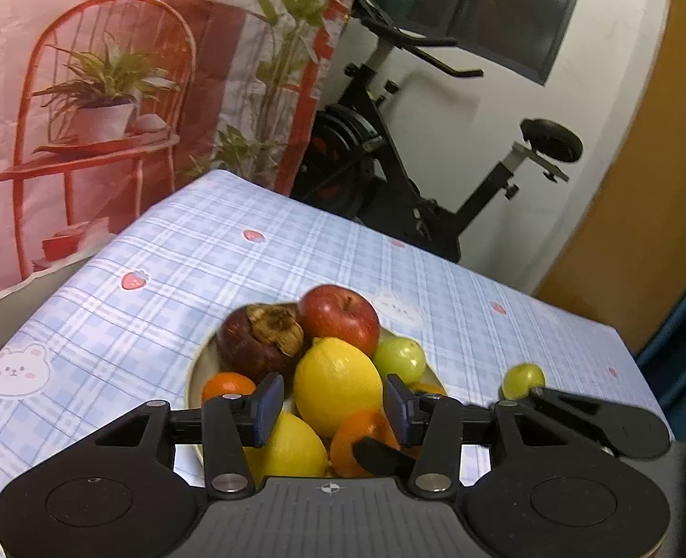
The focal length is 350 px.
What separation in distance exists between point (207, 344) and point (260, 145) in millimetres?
913

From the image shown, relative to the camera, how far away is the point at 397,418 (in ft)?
0.368

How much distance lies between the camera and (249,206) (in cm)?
46.2

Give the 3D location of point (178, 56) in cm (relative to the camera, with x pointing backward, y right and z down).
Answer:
(-59.6, -36.3, -51.1)

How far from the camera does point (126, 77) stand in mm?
528

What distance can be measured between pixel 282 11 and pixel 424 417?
39.69 inches

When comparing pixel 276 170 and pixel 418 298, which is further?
pixel 276 170

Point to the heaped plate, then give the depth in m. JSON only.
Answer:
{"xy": [194, 370], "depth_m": 0.202}

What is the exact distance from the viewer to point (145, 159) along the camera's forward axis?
701 mm

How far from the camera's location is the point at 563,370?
1.303 feet

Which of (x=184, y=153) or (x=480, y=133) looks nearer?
(x=184, y=153)

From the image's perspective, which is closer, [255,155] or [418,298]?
[418,298]

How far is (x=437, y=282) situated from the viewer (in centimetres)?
46.6

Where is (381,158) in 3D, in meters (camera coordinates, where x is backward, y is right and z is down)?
(-1.155, 0.136, -0.421)

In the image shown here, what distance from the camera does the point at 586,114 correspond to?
3.117 ft

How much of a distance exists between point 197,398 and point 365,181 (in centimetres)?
111.6

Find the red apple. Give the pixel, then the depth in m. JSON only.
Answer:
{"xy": [340, 317], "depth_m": 0.241}

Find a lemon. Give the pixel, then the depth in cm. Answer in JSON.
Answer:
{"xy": [338, 384], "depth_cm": 19.3}

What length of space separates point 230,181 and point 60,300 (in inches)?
13.82

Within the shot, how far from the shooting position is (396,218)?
1.225 meters
